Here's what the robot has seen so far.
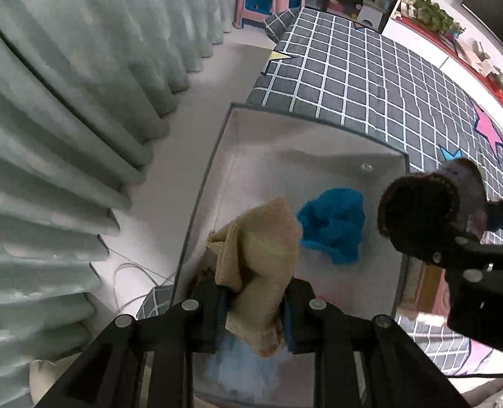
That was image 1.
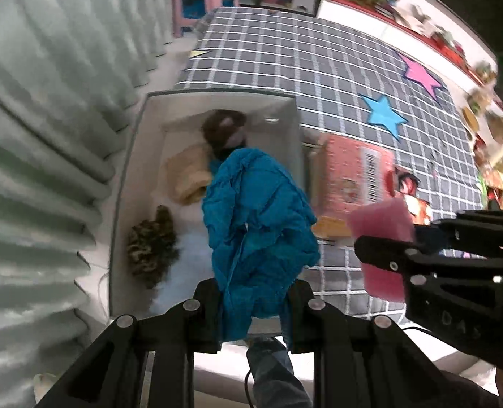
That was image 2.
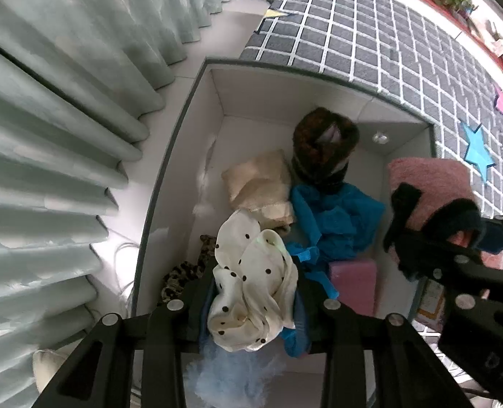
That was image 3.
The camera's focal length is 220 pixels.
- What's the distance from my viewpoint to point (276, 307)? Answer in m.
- Somewhere near 0.083 m.
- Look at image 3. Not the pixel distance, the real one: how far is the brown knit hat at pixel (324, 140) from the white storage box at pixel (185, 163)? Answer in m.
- That's roughly 0.111 m.
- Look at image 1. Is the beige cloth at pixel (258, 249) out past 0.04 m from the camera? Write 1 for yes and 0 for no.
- 1
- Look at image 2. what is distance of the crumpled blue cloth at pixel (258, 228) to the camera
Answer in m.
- About 0.082 m from the camera.
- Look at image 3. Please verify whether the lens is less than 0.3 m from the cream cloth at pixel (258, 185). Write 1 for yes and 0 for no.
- 1
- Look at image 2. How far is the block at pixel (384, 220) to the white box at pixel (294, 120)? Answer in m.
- My estimate is 0.190 m.
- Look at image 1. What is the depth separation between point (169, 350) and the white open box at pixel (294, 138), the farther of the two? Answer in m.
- That's about 0.189 m.
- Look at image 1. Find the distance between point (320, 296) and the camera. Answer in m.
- Its depth is about 0.245 m.
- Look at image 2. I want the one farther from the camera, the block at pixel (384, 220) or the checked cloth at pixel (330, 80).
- It's the checked cloth.
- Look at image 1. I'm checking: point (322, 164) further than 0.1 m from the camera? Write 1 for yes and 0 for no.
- 1
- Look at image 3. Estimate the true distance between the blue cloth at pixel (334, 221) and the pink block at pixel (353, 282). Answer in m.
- Around 0.056 m.
